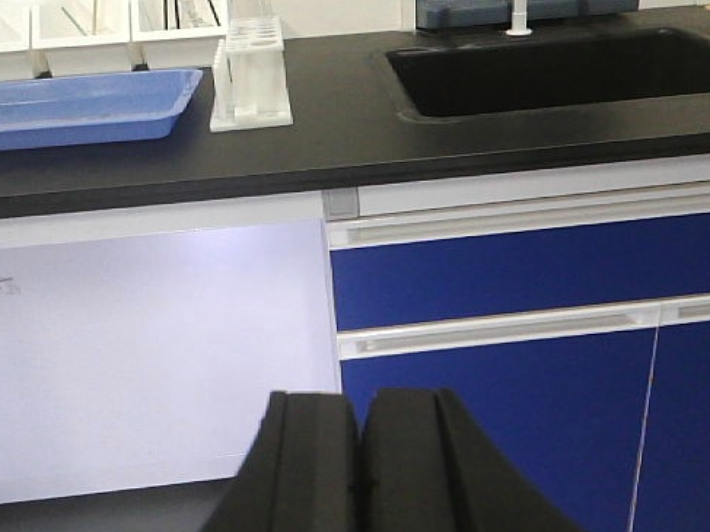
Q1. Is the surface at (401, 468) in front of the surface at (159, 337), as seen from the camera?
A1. yes

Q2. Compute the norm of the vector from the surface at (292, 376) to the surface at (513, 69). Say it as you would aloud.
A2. sixty-seven centimetres

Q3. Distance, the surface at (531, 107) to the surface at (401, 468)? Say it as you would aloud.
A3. one hundred twenty-four centimetres

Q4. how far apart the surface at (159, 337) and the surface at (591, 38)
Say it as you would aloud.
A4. eighty-nine centimetres

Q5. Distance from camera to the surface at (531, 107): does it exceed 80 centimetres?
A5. yes

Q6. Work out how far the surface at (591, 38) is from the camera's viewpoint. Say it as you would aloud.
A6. one hundred twenty-two centimetres

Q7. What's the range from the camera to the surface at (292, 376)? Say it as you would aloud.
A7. one hundred thirty-one centimetres

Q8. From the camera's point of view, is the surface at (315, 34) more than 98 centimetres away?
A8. yes

